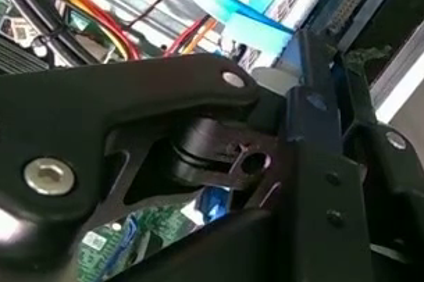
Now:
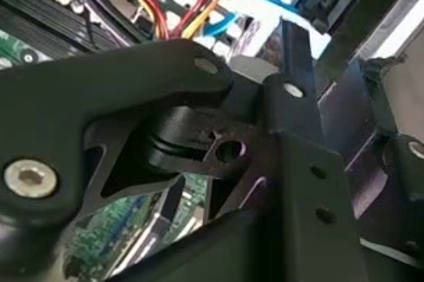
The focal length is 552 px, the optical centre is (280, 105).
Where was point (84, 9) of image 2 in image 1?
[47, 50]
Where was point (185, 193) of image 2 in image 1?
hidden
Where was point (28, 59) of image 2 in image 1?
out of view
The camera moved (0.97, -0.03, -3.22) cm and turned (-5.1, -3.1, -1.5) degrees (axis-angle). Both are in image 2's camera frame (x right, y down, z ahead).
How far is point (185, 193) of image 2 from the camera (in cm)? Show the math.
Same point in image 1: hidden, so can't triangulate
Depth by eye ~ 40.4 cm
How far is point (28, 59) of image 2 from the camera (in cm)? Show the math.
Same point in image 1: out of view, so can't triangulate
Depth by eye ~ 36.0 cm
